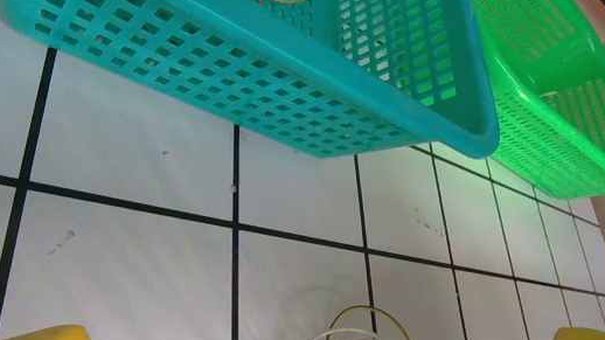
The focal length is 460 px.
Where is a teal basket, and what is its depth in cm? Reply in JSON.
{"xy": [109, 8], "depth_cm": 16.9}
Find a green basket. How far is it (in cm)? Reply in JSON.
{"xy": [570, 138], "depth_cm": 37.9}
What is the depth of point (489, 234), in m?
0.424
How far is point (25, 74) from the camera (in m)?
0.199
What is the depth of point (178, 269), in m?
0.215
